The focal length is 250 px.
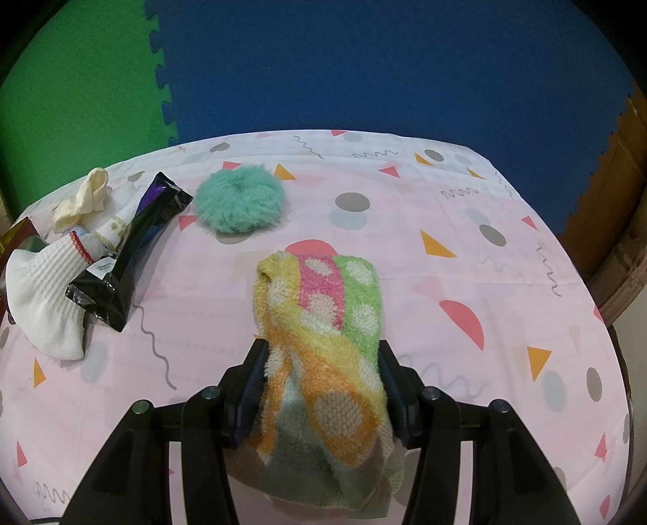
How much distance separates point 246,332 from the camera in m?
0.130

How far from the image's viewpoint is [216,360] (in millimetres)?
118

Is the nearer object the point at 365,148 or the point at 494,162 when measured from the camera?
the point at 365,148

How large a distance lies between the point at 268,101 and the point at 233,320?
341mm

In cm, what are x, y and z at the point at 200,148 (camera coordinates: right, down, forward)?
(-17.7, -19.5, 30.4)

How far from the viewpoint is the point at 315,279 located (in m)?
0.108

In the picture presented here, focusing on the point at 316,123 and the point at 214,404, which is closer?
the point at 214,404

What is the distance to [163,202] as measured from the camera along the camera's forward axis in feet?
0.574

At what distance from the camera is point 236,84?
0.908 feet

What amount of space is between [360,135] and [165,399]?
384mm

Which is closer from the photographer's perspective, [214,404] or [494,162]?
[214,404]

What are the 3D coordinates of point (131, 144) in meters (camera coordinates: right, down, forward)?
(-0.356, -0.254, 0.318)

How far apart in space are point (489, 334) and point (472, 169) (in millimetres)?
285

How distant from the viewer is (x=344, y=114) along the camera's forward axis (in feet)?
1.059

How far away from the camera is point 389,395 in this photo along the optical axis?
0.075m

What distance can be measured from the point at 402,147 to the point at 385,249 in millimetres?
232

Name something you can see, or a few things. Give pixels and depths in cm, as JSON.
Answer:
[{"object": "fuzzy dotted towel", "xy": [324, 323], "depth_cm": 9.0}, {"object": "table", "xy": [465, 250], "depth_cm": 17.5}]

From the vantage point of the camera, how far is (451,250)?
0.572 ft
